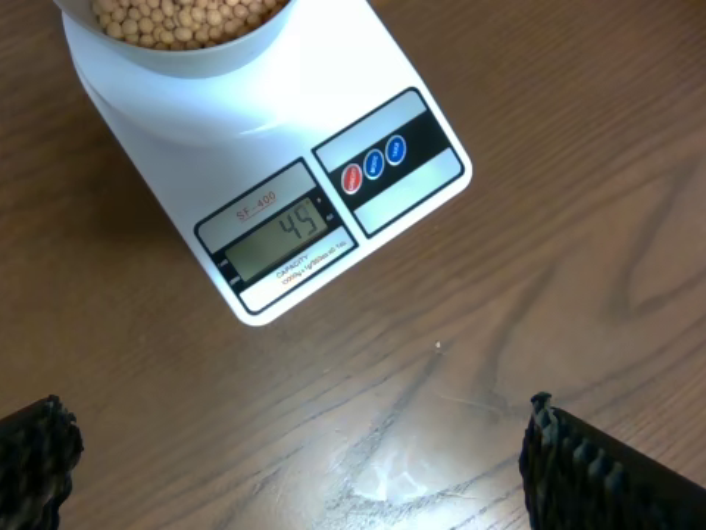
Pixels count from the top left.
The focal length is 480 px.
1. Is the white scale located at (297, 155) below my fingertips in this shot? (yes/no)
No.
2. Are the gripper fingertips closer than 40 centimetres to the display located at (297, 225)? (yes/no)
Yes.
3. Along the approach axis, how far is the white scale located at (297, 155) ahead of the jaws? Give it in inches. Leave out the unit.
6.9
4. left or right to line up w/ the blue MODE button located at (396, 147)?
right
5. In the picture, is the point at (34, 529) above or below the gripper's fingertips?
Below.
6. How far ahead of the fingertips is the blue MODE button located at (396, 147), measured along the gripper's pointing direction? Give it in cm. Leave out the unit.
18.6
